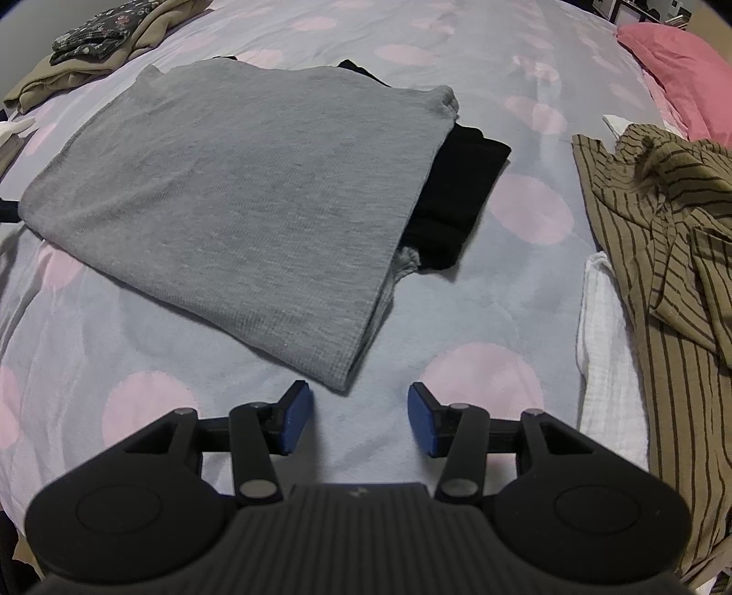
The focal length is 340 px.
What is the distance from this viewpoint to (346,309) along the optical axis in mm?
171

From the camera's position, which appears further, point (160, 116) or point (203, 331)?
point (160, 116)

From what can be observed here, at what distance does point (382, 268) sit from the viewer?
6.96 inches

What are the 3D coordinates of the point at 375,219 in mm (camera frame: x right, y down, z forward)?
(8, -51, 192)

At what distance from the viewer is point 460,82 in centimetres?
29.9

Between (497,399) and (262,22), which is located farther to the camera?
(262,22)

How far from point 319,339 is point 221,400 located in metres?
0.062

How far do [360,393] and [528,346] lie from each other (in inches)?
3.82

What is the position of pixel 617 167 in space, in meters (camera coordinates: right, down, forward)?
(0.240, -0.133, 0.235)

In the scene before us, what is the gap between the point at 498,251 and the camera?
8.02 inches

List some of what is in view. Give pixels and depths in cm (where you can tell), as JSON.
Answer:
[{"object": "black garment", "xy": [457, 201], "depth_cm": 20.0}, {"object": "pink pillow", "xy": [676, 68]}, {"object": "striped brown shirt", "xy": [663, 219]}, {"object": "white cloth", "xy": [603, 347], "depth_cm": 16.3}, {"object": "folded grey sweater", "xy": [256, 214], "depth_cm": 20.7}, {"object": "bed", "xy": [457, 301], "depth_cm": 18.9}]

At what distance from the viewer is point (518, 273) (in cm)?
19.7

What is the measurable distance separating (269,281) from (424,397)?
0.110 meters

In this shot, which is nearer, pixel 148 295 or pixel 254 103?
pixel 148 295

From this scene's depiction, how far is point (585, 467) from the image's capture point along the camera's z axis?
0.180 feet

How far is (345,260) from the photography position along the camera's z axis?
185 mm

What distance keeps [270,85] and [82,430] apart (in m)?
0.325

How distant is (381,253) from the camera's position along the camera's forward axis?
0.593 ft
